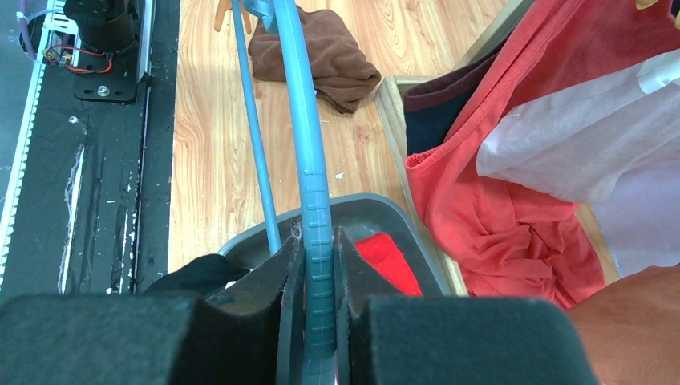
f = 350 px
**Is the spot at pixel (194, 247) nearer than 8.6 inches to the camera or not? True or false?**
False

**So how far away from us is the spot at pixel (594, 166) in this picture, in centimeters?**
Somewhere near 31 centimeters.

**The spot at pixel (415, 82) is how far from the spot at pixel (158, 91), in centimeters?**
It's about 39 centimeters.

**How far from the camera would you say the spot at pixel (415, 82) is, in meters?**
0.55 meters.

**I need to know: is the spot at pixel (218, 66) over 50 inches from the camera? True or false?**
False

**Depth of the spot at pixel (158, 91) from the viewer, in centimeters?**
49 centimeters, roughly.

